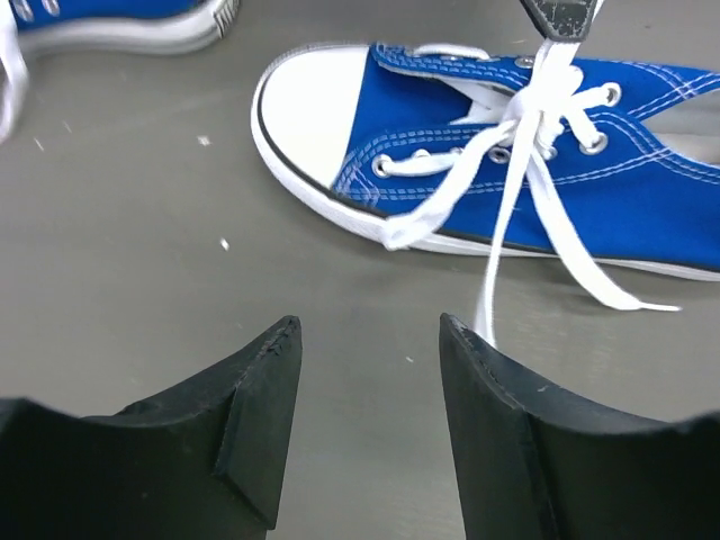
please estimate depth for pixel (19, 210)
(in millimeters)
261 millimeters
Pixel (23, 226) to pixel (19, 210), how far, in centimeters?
1.0 centimeters
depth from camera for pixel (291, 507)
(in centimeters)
21.6 centimeters
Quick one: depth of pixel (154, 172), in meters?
0.251 meters
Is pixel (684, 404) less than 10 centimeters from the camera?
no
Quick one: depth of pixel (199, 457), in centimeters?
6.4 centimeters
